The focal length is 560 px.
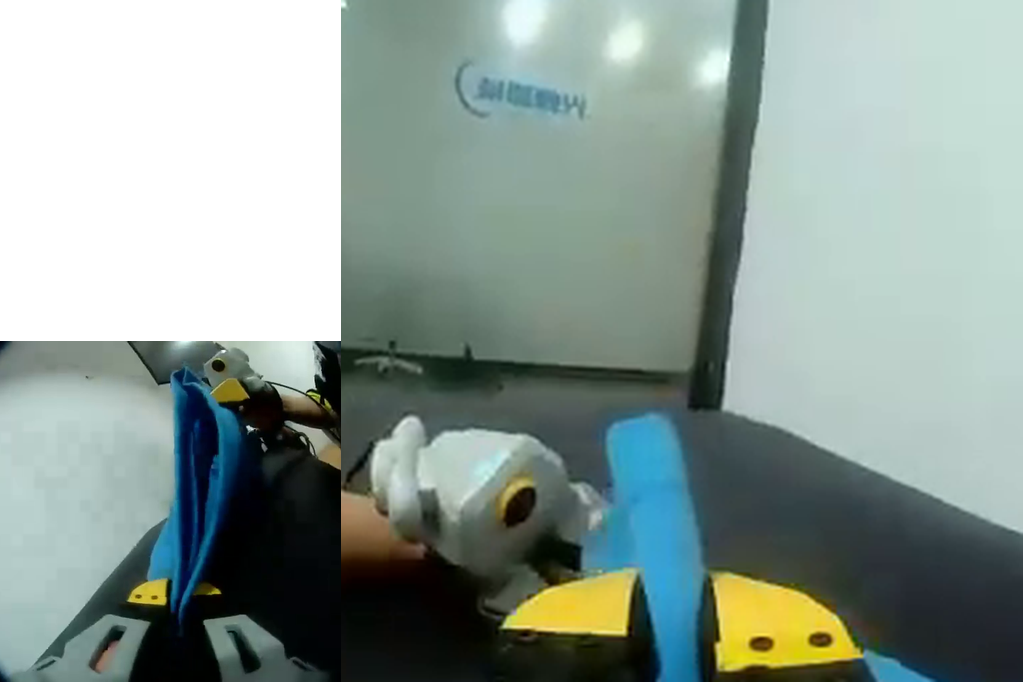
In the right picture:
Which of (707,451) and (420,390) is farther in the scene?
(420,390)

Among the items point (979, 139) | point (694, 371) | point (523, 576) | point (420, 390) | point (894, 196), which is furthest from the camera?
point (694, 371)

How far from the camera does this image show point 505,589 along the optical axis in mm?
243

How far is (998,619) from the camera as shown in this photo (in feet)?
1.138

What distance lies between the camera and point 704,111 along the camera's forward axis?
3.505 ft

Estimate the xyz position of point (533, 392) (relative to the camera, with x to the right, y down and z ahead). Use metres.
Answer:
(-0.275, 0.098, 1.021)

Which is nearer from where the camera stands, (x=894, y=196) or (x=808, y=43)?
(x=894, y=196)

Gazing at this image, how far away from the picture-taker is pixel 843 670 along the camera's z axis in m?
0.072

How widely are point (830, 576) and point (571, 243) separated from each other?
2.481 feet

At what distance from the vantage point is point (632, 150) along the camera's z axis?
101.4 centimetres

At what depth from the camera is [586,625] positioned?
0.276ft

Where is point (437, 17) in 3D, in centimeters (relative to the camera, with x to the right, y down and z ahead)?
(-42.9, -56.0, 79.5)

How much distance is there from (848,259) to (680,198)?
1.275ft

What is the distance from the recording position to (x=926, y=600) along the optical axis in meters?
0.384

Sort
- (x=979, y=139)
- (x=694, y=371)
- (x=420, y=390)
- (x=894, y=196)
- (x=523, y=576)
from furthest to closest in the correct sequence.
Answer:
1. (x=694, y=371)
2. (x=420, y=390)
3. (x=894, y=196)
4. (x=979, y=139)
5. (x=523, y=576)

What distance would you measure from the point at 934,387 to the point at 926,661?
1.474ft

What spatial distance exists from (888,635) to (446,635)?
0.289m

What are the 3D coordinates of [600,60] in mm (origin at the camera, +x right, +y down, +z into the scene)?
(-153, -524, 948)

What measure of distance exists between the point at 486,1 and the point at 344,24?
0.857 feet

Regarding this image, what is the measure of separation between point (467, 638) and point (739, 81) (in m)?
1.094

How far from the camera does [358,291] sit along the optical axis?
2.759 feet

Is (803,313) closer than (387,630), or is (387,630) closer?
(387,630)

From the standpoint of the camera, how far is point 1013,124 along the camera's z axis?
571mm
